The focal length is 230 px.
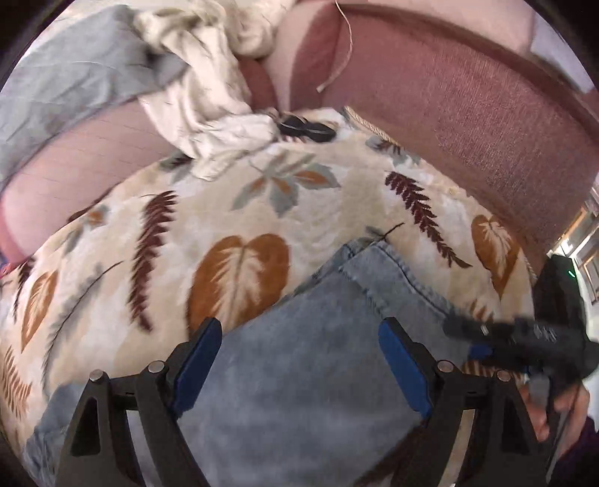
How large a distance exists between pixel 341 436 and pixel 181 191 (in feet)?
1.260

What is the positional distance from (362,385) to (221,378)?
12.1 cm

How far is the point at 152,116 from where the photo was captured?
1.025 feet

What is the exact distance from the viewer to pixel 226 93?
0.331 meters

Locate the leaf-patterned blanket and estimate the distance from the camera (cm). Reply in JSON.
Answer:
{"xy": [239, 209], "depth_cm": 30.2}

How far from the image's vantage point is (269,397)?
0.166 metres

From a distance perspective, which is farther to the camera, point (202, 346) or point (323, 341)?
point (323, 341)

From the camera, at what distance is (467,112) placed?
0.303 meters

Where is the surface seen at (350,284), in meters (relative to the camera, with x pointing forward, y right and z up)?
(0.219, 0.051, -0.025)

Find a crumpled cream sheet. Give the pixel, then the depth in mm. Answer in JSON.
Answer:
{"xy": [202, 93], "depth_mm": 333}

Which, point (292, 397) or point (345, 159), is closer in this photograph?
point (292, 397)

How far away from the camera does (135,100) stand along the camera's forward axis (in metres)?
0.278

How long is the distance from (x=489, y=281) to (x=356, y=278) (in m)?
0.200

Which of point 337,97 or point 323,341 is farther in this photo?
point 337,97

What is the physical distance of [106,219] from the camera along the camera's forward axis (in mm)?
290

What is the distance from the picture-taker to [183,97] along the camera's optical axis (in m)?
0.317

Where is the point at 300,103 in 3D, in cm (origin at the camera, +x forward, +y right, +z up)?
(53.3, 0.4, 42.8)

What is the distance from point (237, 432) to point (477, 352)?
24.4 cm

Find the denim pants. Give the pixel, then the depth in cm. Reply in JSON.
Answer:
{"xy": [299, 355], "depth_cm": 18.6}

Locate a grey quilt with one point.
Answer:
(71, 75)

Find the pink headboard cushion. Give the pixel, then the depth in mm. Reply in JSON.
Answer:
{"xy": [467, 105], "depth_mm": 292}

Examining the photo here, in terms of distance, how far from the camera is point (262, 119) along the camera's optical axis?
1.191 ft
